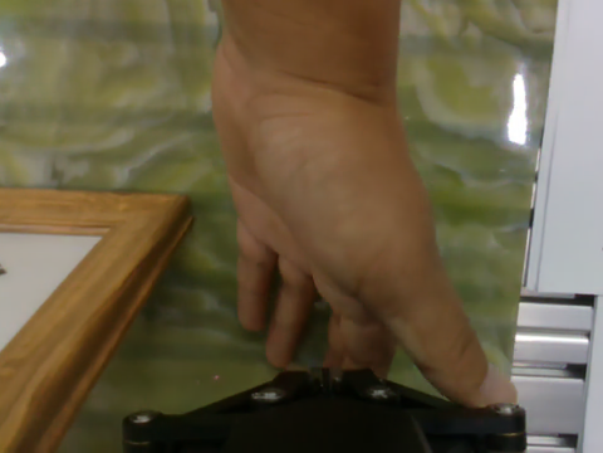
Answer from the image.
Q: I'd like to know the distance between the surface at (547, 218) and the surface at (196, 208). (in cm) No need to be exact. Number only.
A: 17
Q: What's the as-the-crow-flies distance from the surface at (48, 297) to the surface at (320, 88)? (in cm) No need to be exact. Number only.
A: 12
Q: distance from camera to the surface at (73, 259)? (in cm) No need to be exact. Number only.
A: 24
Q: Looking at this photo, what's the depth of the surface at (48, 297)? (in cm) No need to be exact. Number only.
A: 21
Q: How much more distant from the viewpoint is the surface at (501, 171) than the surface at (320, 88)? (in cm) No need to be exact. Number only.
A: 12
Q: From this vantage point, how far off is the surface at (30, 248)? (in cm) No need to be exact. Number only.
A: 25
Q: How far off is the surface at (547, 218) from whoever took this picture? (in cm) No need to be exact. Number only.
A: 27
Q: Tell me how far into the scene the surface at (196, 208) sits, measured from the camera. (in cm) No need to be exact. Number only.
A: 29
